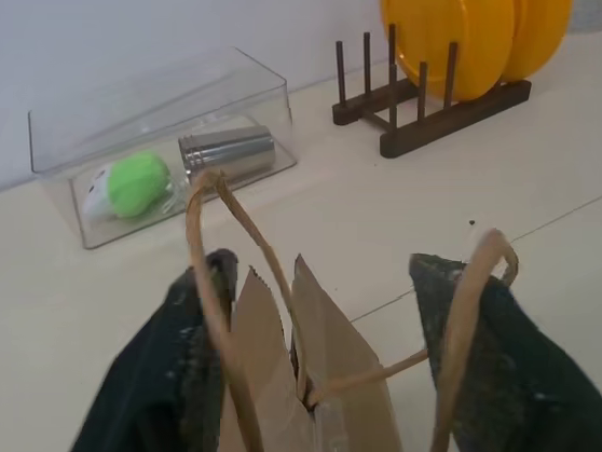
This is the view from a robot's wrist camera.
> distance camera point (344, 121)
53.1 cm
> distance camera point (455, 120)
48.0 cm
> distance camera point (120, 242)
41.8 cm
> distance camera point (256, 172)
45.2 cm
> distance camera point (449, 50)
44.2 cm
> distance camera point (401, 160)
46.1 cm
